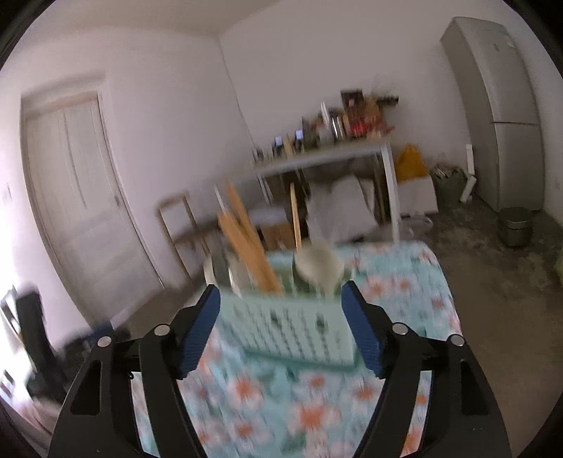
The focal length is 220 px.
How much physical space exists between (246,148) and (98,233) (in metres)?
1.94

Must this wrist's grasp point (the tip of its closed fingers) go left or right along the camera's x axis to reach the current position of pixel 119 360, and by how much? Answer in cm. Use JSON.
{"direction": "left", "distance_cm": 6.4}

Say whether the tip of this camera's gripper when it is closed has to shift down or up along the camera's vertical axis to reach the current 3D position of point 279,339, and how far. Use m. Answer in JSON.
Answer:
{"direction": "down", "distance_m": 0.105}

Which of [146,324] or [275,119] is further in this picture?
[275,119]

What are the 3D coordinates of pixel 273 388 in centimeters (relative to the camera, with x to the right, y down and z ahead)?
(-0.7, 21.5, 24.2)

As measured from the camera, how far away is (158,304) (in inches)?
58.71

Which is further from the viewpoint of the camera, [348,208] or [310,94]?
[310,94]

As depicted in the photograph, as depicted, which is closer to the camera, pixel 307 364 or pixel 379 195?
pixel 307 364

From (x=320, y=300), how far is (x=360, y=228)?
1.46m

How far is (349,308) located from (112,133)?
2.06 meters

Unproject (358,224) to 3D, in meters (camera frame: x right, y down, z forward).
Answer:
(0.590, -0.059, 1.537)

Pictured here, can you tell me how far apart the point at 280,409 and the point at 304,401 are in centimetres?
3.3

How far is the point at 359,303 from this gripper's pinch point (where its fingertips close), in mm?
54

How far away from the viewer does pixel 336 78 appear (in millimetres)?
1727

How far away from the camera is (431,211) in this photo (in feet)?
4.69

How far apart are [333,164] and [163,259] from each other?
1.79 metres

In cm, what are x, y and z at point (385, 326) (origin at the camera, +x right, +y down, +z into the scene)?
(4.3, 3.8, 7.4)

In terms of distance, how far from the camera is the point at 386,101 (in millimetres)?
1493

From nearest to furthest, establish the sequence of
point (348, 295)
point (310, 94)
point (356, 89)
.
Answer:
point (348, 295), point (356, 89), point (310, 94)

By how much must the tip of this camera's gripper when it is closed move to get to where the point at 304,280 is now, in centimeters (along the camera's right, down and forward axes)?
(2.9, 2.0, 12.1)

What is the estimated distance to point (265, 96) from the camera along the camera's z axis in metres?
2.21

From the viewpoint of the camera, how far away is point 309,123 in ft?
5.89

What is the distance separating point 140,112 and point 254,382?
7.059 ft

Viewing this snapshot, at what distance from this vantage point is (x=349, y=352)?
0.736 ft

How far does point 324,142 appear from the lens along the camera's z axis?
1.23 metres

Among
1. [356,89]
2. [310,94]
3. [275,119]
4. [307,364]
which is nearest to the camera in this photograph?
[307,364]

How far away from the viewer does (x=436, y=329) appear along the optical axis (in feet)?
0.75
